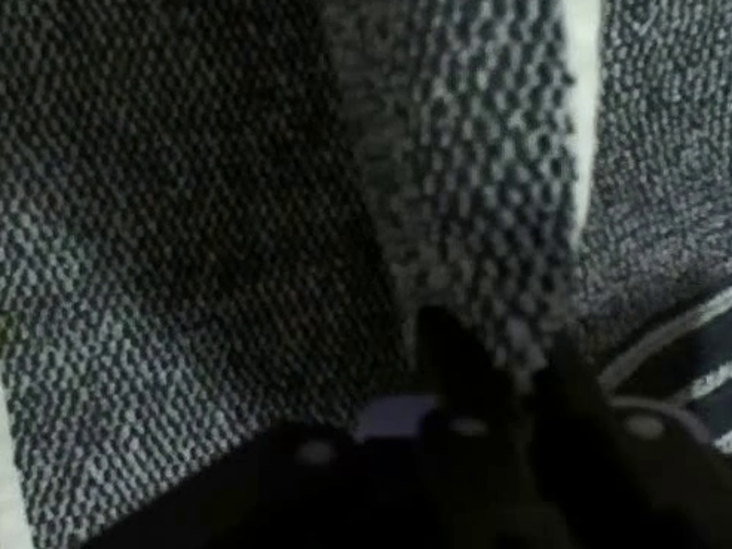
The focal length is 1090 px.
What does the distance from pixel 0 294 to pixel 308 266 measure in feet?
0.241

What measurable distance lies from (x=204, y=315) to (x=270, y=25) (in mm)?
71

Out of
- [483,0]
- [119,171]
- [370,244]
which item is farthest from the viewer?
[370,244]

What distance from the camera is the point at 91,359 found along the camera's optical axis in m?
0.251

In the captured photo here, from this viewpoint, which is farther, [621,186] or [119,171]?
[621,186]

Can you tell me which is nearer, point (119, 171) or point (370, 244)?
point (119, 171)

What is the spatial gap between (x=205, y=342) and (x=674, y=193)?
135 mm

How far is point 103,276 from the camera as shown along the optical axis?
0.250m

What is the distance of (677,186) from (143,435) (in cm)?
15.8

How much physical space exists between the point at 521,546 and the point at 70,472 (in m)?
0.178

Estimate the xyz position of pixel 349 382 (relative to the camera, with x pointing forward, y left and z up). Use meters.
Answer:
(0.278, 0.004, -0.027)

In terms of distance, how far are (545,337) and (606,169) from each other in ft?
0.487

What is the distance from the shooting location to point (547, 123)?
5.97 inches

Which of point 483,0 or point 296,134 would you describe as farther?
point 296,134

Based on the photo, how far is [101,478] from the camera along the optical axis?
257 mm

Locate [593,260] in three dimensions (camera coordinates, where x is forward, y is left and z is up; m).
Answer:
(0.295, -0.060, 0.004)

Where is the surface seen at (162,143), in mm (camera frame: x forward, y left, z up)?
(249, 47, 30)

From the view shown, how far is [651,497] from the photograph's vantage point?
0.114 m

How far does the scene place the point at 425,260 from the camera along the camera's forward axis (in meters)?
0.158

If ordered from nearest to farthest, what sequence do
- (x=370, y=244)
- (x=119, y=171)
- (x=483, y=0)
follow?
(x=483, y=0) < (x=119, y=171) < (x=370, y=244)

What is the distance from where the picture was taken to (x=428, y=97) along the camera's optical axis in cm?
15.3

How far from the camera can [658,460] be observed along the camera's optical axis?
124mm

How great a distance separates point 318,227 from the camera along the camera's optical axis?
26.9cm
